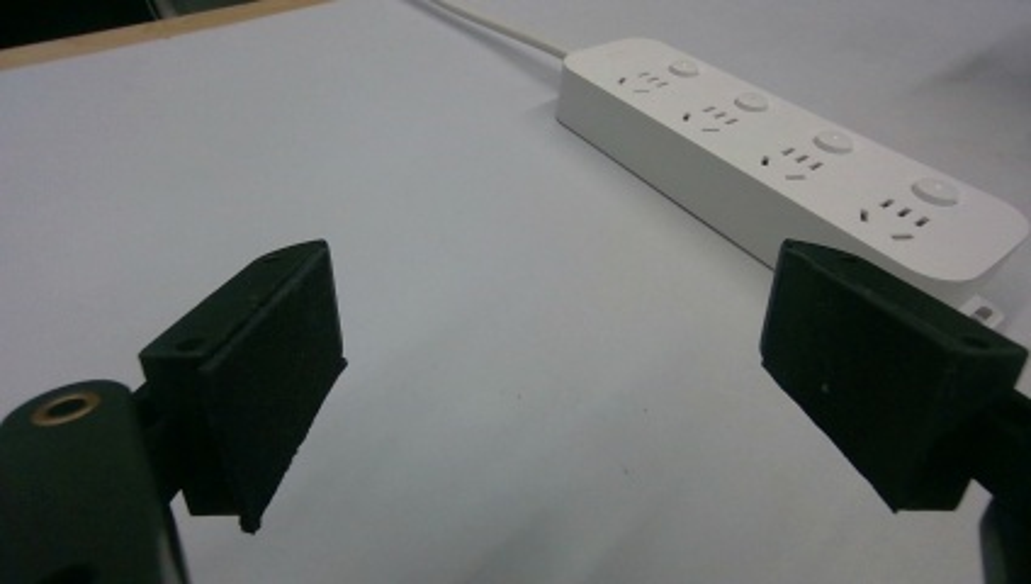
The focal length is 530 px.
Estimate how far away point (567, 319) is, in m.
0.190
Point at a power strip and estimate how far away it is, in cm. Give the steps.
Pixel: (791, 159)
Endpoints: (562, 82), (981, 276)
Size in the image = √((981 − 562)² + (276 − 82)²) = 462 px
Actual size ≈ 19.4 cm
Distance = focal length × actual size / size in the image = 530 × 19.4 / 462 = 22.3 cm
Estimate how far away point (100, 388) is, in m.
0.066
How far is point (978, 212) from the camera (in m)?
0.192
